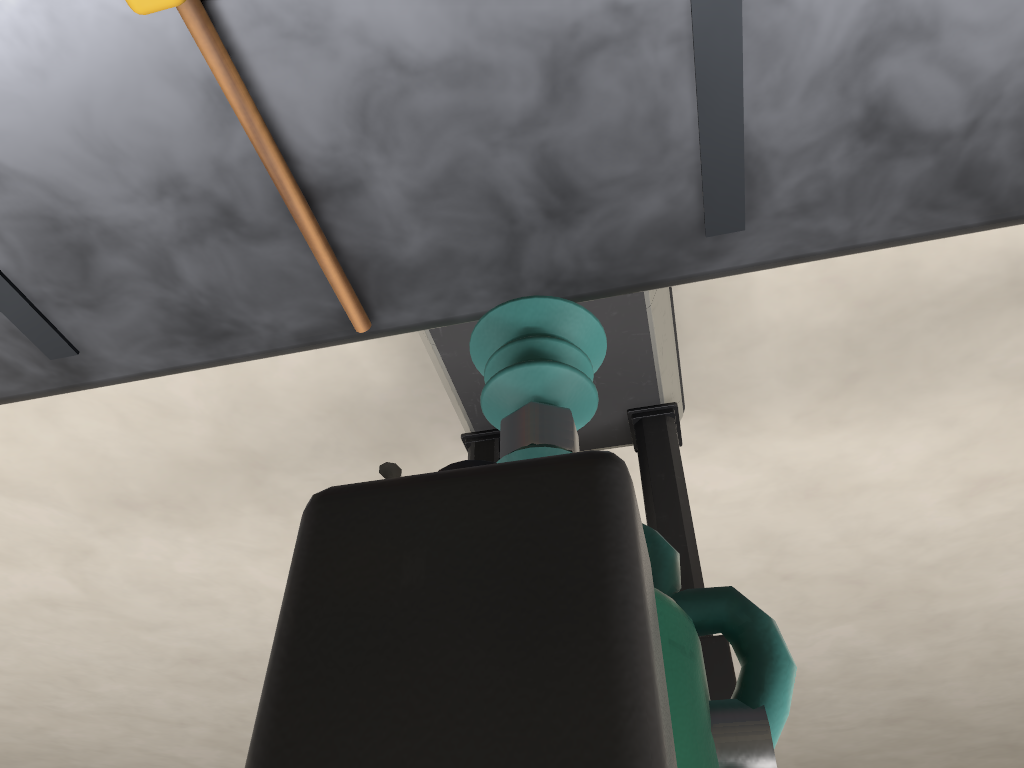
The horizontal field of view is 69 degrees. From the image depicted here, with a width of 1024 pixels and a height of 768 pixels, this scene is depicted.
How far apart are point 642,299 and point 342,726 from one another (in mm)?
1259

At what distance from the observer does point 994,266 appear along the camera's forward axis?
1540mm

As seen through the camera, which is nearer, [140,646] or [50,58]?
[50,58]

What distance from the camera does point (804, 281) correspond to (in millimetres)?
1573

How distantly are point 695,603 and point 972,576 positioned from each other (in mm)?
2968

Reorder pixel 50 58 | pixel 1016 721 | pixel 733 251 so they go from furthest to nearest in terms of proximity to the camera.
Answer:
pixel 1016 721 > pixel 733 251 > pixel 50 58

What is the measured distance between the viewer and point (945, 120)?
41.1 centimetres

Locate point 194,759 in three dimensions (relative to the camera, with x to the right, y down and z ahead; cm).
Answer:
(-180.0, 212.9, 421.5)

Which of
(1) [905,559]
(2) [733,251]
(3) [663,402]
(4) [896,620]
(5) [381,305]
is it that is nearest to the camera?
(2) [733,251]

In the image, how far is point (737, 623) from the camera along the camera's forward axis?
3.60 inches

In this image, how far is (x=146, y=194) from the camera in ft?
1.475

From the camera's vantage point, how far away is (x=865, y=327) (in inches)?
65.82

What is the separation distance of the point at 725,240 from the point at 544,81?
6.20 inches

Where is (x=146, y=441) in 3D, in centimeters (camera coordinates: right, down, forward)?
(-98.4, 15.5, 200.2)

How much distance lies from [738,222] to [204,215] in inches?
13.00

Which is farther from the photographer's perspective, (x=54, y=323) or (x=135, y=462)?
(x=135, y=462)

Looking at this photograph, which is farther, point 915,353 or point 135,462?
point 135,462

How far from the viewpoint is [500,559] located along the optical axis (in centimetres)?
6.1

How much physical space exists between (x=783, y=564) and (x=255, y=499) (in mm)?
1714

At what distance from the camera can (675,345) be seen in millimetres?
1452

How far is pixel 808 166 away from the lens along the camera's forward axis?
43.3 cm

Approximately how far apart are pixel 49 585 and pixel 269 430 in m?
1.337

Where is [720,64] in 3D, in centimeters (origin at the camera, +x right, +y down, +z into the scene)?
(10.8, -16.6, 38.5)
